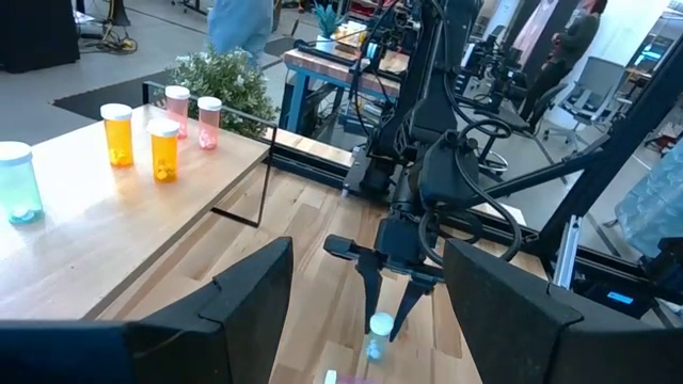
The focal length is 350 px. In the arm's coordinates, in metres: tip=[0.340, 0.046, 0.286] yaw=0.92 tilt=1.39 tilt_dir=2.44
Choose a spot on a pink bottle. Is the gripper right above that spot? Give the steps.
Pink bottle: pixel (209, 105)
Where the gripper would land: below the picture
Offset right in the picture: about -0.153 m
Offset up in the picture: about 0.317 m
Picture right, in the arm's axes = (cos(yaw), sin(yaw)) = (cos(0.92), sin(0.92)) = (0.606, 0.796)
Picture up, in the arm's axes = (-sin(yaw), cos(yaw)) = (-0.796, 0.606)
Move = offset right * picture right + offset up * picture up = -0.153 * (0.606, 0.796) + 0.317 * (-0.796, 0.606) = (-0.345, 0.070) m
Goal = tip + move = (0.340, 0.046) + (-0.345, 0.070) = (-0.005, 0.116) m
Distance to move = sqrt((-0.345)^2 + 0.070^2) = 0.352 m
Lined up (within 0.02 m)? 0.352 >= 0.02, so no
